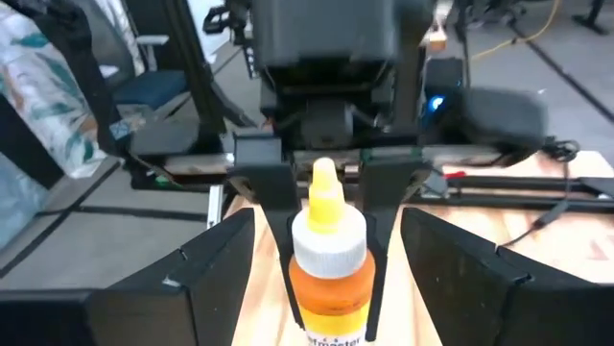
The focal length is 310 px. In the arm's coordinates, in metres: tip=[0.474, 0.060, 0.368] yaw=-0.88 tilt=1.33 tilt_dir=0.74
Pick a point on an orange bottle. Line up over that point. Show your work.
Orange bottle: at (331, 262)
Spot straight below the gripper: (335, 223)
Gap right in the picture ≈ -0.003 m
Gap up in the picture ≈ -0.012 m
Picture right, in the arm's axes = (cos(yaw), sin(yaw)) = (cos(-0.88), sin(-0.88)) = (0.637, -0.771)
Picture up, in the arm's axes = (-sin(yaw), cos(yaw)) = (0.771, 0.637)
Move = gap right × picture right + gap up × picture up = -0.003 × (0.637, -0.771) + (-0.012) × (0.771, 0.637) = (-0.011, -0.005) m
New position = tip + move = (0.474, 0.060) + (-0.011, -0.005) = (0.463, 0.055) m
Length of the move = √((-0.011)² + (-0.005)²) = 0.012 m
Lined up to begin with (within 0.02 m)? 0.012 < 0.02, so yes
